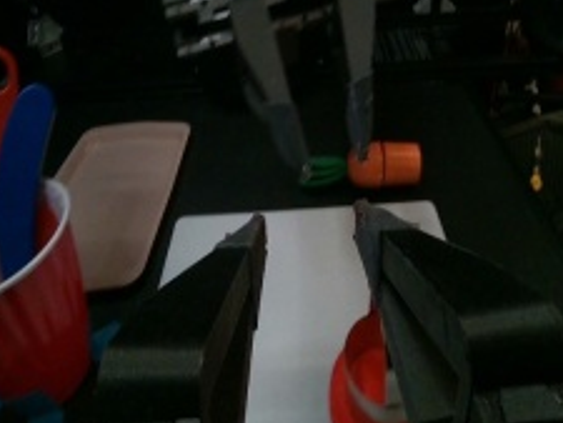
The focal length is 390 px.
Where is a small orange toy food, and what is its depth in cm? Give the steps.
Position in the image: (391, 161)
Opposite edges: (349, 165), (421, 165)
Apparent span = 421 - 349 = 72 px
Actual span ~ 7.4 cm
Distance from the camera = focal length * actual span / apparent span = 390 * 7.4 / 72 = 40.1 cm
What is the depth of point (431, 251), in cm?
10.1
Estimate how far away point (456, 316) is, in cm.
7.5
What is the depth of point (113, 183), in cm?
44.4
